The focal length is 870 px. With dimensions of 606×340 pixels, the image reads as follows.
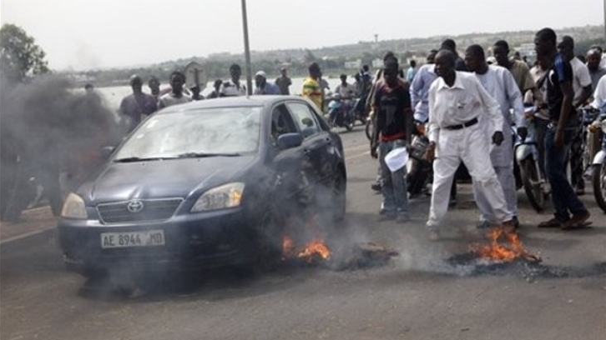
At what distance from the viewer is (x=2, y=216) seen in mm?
10484

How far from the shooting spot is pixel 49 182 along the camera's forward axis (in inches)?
412

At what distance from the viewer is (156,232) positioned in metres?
6.59

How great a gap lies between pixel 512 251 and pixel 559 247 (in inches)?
24.4

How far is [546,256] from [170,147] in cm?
339

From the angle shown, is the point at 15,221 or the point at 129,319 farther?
the point at 15,221

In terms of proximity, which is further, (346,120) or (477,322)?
(346,120)

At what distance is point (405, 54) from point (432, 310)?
19.0 m

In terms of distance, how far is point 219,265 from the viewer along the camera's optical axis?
6.71m

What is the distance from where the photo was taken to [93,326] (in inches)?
237

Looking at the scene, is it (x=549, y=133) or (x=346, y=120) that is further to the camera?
(x=346, y=120)

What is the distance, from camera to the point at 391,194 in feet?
31.5

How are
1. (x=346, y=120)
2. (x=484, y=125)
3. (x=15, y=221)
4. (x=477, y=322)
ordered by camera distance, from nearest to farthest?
(x=477, y=322) < (x=484, y=125) < (x=15, y=221) < (x=346, y=120)

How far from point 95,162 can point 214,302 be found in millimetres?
3919

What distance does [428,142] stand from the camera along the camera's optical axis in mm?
9383

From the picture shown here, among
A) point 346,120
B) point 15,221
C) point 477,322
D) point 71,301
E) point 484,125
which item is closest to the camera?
point 477,322

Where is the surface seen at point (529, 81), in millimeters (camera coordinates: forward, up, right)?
(9383, 959, 2446)

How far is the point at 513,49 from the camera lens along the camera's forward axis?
48.9 feet

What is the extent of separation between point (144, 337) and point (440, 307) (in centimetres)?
198

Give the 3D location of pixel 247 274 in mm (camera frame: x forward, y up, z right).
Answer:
(7086, -854, -452)

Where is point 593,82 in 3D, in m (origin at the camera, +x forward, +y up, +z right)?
(12.42, 1.26, 4.14)

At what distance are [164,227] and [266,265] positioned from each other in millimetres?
948

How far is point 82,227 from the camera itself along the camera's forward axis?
6.83 metres
